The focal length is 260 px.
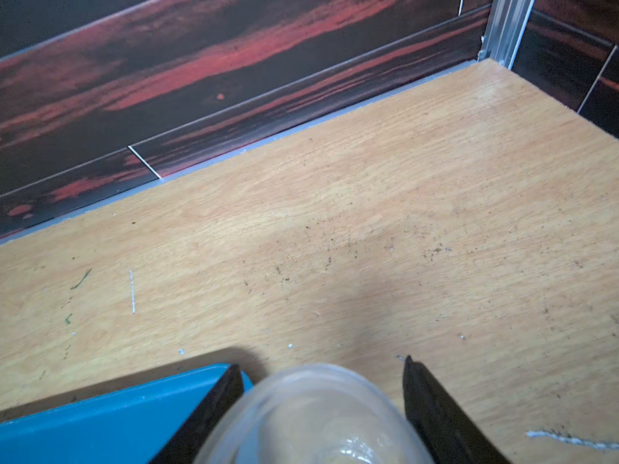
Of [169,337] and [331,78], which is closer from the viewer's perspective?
[169,337]

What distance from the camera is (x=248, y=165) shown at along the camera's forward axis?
1.083ft

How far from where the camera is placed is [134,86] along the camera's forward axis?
0.957 feet

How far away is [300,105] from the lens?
350 millimetres

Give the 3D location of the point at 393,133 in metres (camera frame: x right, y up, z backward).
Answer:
(0.099, 0.108, -0.300)

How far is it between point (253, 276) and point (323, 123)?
0.210m

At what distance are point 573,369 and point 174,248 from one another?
0.335m

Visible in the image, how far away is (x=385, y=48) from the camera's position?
0.321 meters

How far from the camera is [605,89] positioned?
0.843 ft

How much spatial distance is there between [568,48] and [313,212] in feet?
1.109

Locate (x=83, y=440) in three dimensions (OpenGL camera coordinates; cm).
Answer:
(-16.3, -14.0, -19.6)

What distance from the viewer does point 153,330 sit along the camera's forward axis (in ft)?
0.766

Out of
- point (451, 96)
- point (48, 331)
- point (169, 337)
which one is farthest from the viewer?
point (451, 96)

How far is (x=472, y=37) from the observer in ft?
1.097

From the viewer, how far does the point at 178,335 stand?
0.226m

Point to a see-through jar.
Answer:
[314,418]

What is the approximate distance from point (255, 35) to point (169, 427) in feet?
1.117

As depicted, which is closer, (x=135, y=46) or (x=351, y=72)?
(x=135, y=46)
